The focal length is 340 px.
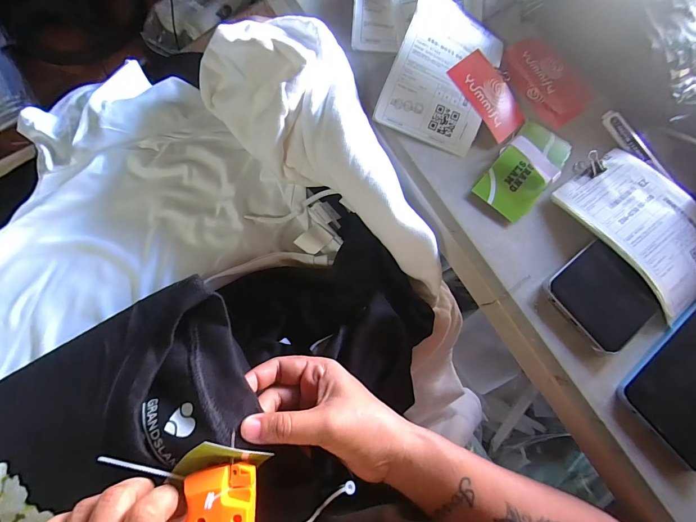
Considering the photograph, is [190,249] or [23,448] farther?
[190,249]

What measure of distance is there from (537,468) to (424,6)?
24.14 inches

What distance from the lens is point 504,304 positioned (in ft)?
0.969

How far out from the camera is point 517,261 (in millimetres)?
306

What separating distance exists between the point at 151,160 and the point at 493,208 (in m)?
0.360

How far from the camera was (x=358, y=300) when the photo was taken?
13.15 inches

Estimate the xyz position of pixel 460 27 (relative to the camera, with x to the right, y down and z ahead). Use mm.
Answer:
(115, -240, 347)

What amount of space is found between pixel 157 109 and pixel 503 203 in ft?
1.220

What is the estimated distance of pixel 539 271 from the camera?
30.2 cm

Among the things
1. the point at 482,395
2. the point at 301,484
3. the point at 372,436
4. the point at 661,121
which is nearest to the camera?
the point at 372,436

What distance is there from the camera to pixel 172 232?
363mm

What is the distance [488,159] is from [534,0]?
206 mm

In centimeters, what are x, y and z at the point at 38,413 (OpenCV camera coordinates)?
(-24.2, 11.9, 26.4)

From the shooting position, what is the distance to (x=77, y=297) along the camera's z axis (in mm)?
342

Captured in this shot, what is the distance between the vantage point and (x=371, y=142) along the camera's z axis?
0.321 m

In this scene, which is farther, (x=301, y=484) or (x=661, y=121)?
(x=661, y=121)

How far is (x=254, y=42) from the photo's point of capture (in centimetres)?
31.6

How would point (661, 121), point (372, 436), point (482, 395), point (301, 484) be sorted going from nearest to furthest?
point (372, 436)
point (301, 484)
point (661, 121)
point (482, 395)

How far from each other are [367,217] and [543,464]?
1.529 ft

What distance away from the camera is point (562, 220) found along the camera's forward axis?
31.3 cm

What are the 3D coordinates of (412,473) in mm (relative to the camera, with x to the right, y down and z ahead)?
(48, 156, 249)

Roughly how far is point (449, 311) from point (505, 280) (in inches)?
3.01

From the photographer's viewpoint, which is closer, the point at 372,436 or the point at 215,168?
the point at 372,436
